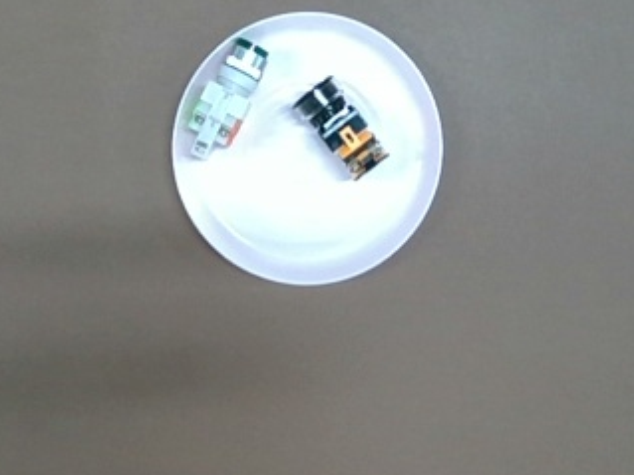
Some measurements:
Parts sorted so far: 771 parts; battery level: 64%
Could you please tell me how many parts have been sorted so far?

771 parts

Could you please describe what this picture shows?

Two small electrical-looking components, one mostly white with green and the other black and orange, rest on a round white plate on a plain grey-brown surface.

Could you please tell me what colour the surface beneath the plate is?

Grey-brown

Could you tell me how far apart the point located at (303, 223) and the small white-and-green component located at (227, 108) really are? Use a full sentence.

distance from the point located at (303, 223) to the small white-and-green component located at (227, 108) is roughly 0.099 metres

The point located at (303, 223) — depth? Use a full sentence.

Judging by eye, the point located at (303, 223) is 0.552 metres from the camera.

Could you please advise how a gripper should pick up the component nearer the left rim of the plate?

Gently, by the sides of its body

